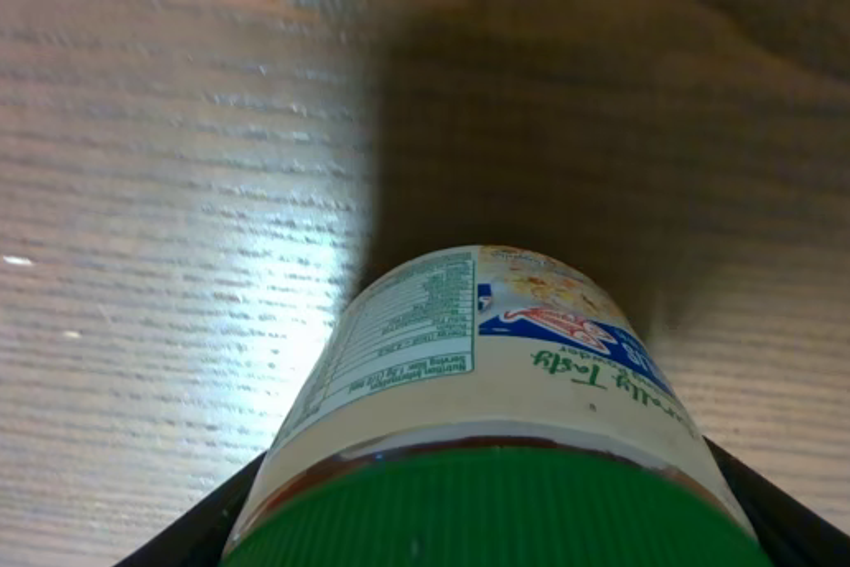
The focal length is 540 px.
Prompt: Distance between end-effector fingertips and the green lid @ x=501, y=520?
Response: I'd put it at 0.049 meters.

